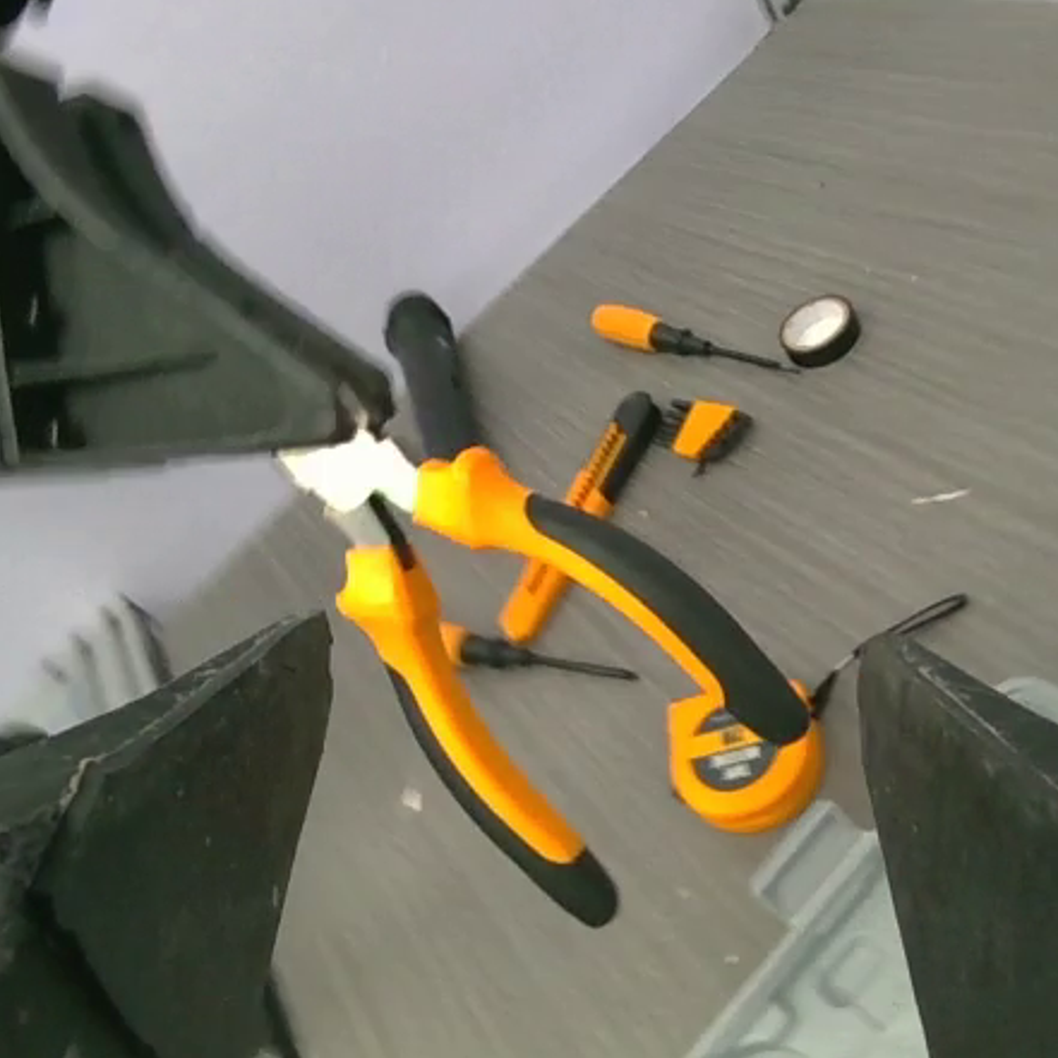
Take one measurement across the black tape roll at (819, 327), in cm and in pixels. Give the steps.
Real size ≈ 4.2 cm
Opposite edges: (786, 351), (856, 310)
Apparent size = √((856 - 786)² + (351 - 310)²) = 81 px
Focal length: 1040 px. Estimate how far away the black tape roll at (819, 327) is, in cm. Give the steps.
Distance from the camera = focal length × real size / apparent size = 1040 × 4.2 / 81 = 53.9 cm
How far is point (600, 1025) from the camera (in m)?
0.40
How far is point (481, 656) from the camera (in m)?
0.54
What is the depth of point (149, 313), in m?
0.25
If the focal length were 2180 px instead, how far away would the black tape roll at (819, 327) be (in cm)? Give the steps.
Distance from the camera = focal length × real size / apparent size = 2180 × 4.2 / 81 = 113.0 cm
